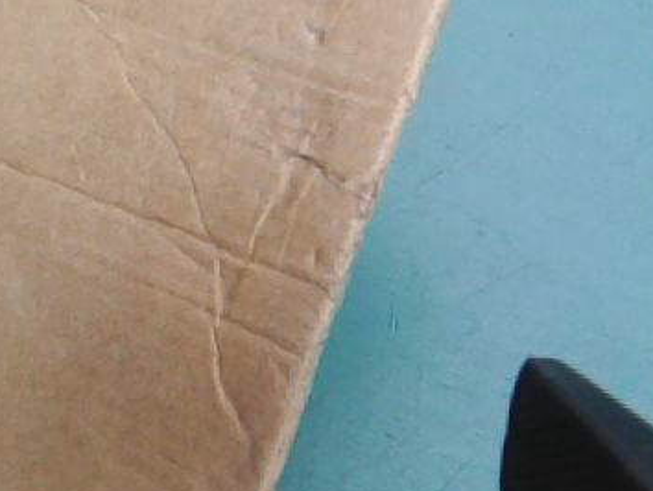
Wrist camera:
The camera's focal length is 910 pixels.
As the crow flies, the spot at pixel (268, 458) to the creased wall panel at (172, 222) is 4.7cm.
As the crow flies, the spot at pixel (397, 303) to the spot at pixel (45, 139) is 14.3cm.
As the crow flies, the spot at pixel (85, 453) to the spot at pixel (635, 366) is 18.3cm.
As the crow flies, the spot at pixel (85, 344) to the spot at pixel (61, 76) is 5.3cm.
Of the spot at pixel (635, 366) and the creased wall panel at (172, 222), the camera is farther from the spot at pixel (635, 366).
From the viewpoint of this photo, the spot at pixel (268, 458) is 17.0cm away.
